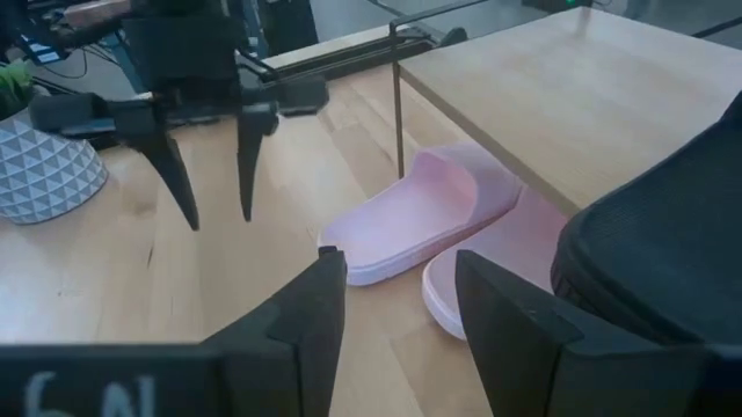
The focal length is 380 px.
Prompt: Tell me the along-axis distance from the gripper's tips to the pink slide near (457, 191). Use meters.
Response: About 0.269 m.

Prompt: side-to-side offset of the pink slide near (457, 191) from fingertips
Use meters.
Response: 0.077 m right.

